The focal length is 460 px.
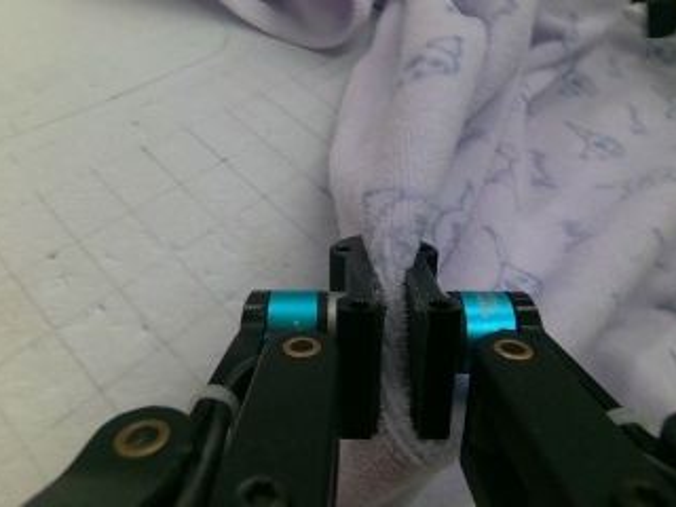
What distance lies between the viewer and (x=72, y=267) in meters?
0.141

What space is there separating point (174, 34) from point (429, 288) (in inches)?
7.88

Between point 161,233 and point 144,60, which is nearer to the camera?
point 161,233

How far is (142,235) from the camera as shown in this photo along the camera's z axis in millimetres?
152

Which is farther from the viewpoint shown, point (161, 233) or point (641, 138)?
point (641, 138)

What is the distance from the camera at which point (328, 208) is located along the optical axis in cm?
17.2

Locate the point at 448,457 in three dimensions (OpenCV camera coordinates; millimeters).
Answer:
(21, 38, 85)

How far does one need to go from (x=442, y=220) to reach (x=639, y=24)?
246mm

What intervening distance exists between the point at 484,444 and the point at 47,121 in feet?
0.617

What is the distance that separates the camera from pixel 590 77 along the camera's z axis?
0.251 metres

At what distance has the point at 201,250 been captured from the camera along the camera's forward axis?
5.99 inches

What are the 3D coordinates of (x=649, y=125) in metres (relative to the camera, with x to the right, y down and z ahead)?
(0.157, -0.065, 0.231)

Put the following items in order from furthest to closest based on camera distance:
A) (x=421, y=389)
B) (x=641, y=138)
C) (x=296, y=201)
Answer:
(x=641, y=138), (x=296, y=201), (x=421, y=389)

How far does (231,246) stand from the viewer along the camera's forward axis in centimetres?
15.5

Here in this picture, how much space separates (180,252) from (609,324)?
14.9 cm

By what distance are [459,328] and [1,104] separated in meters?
0.194

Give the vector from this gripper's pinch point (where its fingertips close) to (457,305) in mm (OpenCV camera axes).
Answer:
(12, 1, -35)

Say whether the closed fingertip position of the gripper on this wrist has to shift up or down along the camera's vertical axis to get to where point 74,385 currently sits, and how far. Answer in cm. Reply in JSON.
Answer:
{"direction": "down", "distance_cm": 2.8}

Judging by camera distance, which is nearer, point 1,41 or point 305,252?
point 305,252

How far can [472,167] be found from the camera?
6.57 inches

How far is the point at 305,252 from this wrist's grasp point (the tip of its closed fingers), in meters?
0.050

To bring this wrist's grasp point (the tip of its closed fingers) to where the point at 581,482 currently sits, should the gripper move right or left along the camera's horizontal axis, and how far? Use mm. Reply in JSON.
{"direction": "right", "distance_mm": 17}

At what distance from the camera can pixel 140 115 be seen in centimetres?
18.5

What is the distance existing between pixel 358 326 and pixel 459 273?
81 mm

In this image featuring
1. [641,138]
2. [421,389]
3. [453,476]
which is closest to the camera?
[421,389]

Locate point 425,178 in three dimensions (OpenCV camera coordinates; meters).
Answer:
(0.021, -0.018, 0.112)

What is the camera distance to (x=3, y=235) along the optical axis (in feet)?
0.471
